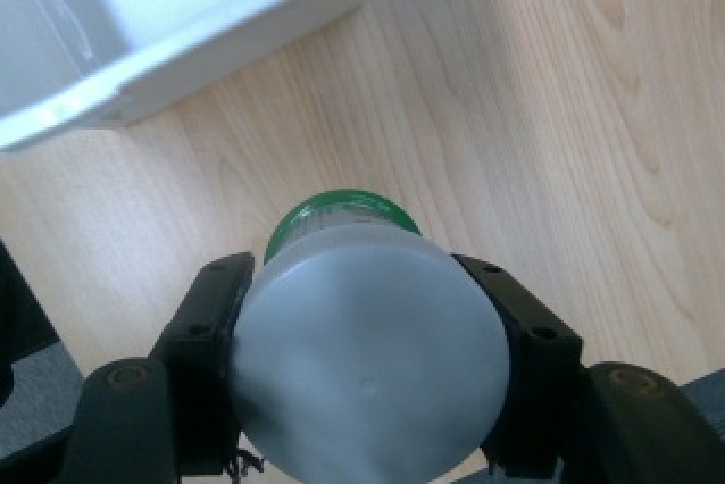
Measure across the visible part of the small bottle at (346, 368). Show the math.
True size ≈ 4.4 cm
Endpoints: (264, 455), (451, 259)
Size in the image = √((451 − 264)² + (455 − 259)²) = 271 px
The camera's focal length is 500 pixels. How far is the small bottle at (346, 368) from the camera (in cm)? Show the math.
Depth = focal length × true size ÷ size in the image = 500 × 4.4 ÷ 271 = 8.1 cm
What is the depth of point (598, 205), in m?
0.283
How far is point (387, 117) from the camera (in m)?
0.264
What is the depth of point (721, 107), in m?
0.275
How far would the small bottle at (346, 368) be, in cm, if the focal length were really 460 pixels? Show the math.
Depth = focal length × true size ÷ size in the image = 460 × 4.4 ÷ 271 = 7.5 cm
